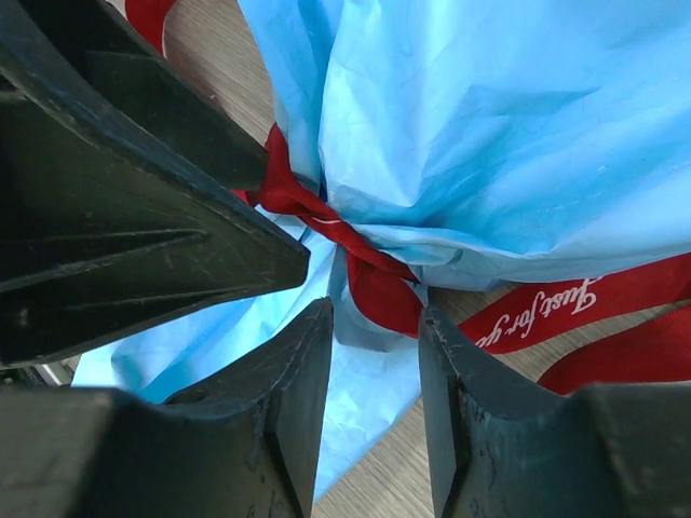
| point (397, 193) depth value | 14 cm |
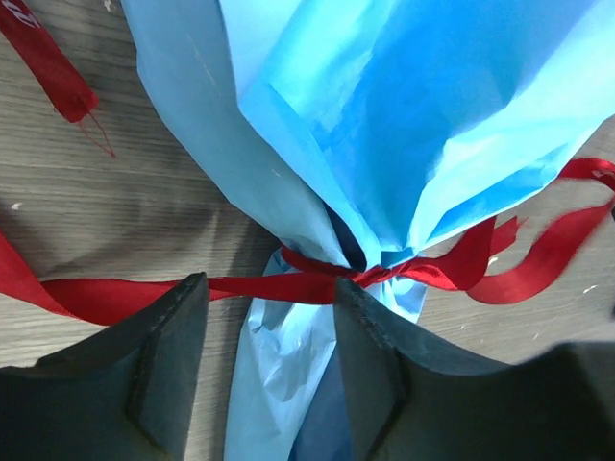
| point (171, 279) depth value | 18 cm |
